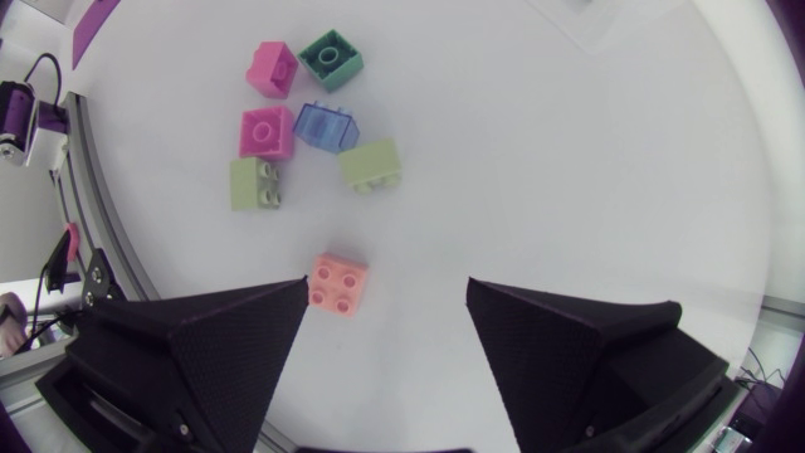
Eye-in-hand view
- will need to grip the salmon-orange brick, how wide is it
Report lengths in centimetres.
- It's about 3.2 cm across.
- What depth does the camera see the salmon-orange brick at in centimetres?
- 16.3 cm from the camera.
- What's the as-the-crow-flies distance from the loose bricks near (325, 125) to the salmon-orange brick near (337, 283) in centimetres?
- About 9.2 cm apart.
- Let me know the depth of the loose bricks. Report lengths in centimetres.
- It's 15.4 cm away.
